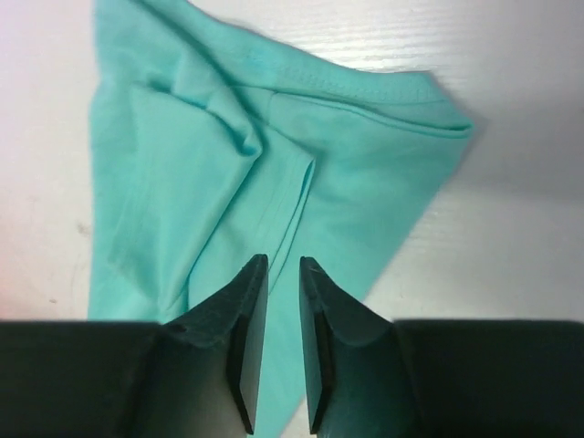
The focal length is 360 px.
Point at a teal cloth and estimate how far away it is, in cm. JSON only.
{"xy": [240, 146], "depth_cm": 22.1}
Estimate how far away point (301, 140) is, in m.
0.203
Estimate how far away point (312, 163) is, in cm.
20.4
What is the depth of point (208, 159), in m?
0.233
